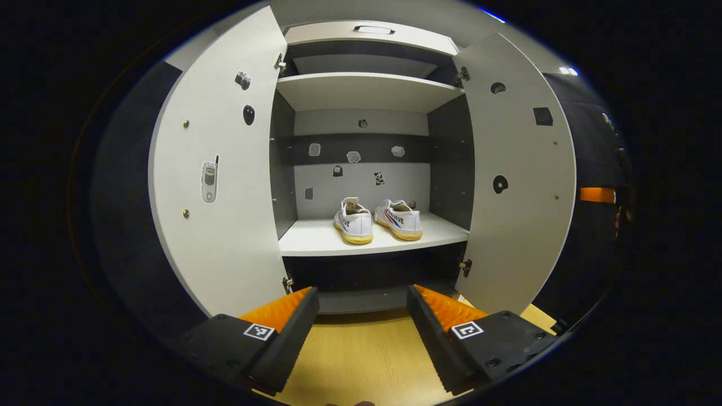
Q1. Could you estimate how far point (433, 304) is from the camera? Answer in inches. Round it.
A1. Maybe 4 in.

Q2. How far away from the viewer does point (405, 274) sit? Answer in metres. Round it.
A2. That's 0.53 m.

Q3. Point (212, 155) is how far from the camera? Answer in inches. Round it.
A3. About 6 in from the camera.

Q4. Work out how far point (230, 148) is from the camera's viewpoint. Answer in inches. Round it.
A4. Close to 7 in.

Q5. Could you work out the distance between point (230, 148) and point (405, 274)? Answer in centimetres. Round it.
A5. About 58 cm, straight-line.

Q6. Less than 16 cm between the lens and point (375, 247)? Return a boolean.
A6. False

